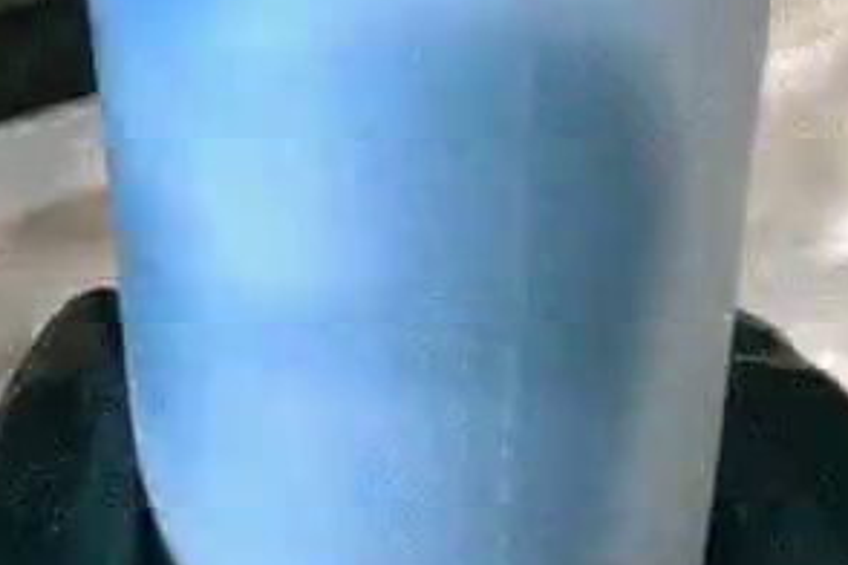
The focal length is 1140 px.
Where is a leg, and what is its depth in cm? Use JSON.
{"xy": [422, 113], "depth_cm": 6.1}
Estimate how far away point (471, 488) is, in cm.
6.8
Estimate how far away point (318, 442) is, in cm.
6.9
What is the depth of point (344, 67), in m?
0.06
